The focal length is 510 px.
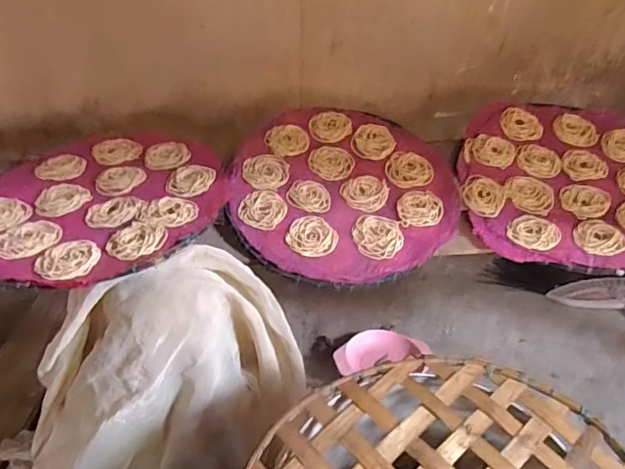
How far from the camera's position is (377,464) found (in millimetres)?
472

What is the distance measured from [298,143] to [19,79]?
649mm

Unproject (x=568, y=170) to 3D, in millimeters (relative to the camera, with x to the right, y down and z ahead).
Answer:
(421, -106, 827)

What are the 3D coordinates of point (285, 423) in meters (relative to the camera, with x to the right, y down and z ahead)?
(-0.027, 0.188, 0.512)

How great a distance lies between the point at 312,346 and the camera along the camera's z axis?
40.81 inches

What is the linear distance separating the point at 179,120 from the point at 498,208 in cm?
72.8

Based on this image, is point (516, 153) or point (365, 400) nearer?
point (365, 400)

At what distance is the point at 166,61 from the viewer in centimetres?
106.4

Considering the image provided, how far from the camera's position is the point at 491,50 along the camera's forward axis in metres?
1.02

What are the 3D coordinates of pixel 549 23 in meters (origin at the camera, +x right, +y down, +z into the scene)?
(0.464, -0.413, 0.983)

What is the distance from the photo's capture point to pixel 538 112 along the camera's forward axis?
90.3 cm

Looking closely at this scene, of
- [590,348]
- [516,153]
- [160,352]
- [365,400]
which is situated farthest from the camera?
[590,348]

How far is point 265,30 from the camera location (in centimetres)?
100.3

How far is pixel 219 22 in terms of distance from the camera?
3.272ft

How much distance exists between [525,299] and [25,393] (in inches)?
39.40

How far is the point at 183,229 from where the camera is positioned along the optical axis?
2.224ft

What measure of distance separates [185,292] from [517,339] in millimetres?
717

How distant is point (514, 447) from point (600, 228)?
41.6 centimetres

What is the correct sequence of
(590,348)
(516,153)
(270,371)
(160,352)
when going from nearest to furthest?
(160,352) < (270,371) < (516,153) < (590,348)

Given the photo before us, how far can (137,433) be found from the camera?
63.7 cm

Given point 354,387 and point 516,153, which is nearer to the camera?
point 354,387

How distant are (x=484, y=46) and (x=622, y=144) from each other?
33.4cm

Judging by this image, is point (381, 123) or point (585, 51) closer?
point (381, 123)
